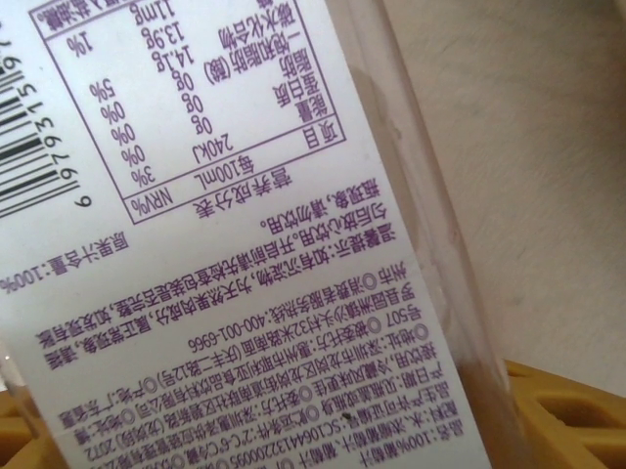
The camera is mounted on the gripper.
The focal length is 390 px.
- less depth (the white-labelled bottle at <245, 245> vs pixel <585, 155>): the white-labelled bottle at <245, 245>
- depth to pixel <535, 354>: 9.4 cm
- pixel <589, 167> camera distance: 8.5 cm
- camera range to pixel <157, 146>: 4.6 cm
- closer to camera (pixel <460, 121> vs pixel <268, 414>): pixel <268, 414>
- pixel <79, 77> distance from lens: 4.5 cm
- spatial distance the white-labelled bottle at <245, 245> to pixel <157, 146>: 1.6 cm
